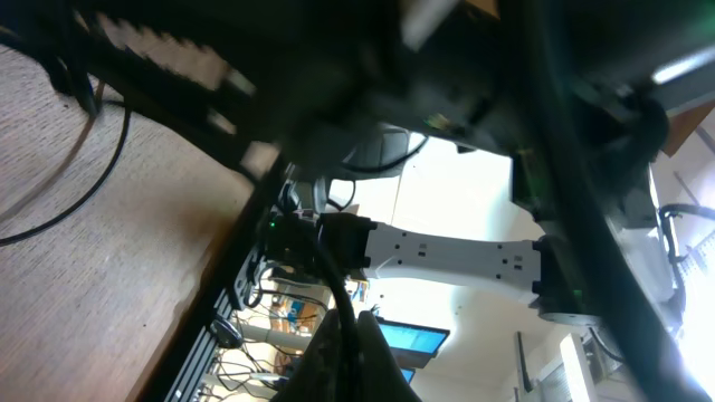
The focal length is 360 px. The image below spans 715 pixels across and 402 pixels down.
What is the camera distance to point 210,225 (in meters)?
0.38

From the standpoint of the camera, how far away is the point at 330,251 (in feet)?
1.49

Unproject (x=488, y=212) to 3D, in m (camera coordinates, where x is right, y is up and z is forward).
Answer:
(1.126, -0.094, 3.126)

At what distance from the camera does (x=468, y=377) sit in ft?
13.46

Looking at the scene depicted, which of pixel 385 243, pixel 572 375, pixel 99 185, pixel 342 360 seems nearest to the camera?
pixel 342 360

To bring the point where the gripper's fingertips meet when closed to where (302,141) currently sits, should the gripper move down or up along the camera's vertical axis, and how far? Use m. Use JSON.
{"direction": "up", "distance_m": 0.053}

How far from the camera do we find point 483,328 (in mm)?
3629

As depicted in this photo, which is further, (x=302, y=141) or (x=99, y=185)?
(x=99, y=185)

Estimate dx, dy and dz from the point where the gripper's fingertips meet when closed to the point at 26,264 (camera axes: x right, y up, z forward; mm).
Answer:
(-172, 1, 92)

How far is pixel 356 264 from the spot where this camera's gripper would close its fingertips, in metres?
0.35

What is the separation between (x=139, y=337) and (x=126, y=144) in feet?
0.53

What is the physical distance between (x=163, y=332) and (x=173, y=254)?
0.07 m

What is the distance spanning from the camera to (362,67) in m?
0.09

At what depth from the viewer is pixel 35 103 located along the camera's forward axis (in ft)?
0.57

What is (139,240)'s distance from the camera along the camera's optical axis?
10.71 inches

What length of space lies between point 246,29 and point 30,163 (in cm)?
17.0

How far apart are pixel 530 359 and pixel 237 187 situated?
423.0 cm

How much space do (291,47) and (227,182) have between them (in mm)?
341

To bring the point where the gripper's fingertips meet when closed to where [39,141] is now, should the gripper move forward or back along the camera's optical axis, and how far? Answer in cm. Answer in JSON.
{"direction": "forward", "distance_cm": 8.6}

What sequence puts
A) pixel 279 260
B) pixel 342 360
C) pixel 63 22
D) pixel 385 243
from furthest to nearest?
pixel 279 260 > pixel 385 243 > pixel 63 22 > pixel 342 360

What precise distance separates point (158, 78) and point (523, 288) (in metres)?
0.40

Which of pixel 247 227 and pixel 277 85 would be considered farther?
pixel 247 227

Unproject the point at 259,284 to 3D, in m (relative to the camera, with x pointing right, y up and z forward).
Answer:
(-0.125, -0.105, 0.461)

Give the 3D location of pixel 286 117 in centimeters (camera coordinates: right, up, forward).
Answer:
(-2.1, 2.4, 10.6)

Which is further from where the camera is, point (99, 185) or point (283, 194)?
point (283, 194)

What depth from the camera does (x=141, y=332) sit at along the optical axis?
0.970ft

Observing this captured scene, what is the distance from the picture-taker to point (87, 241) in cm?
22.3
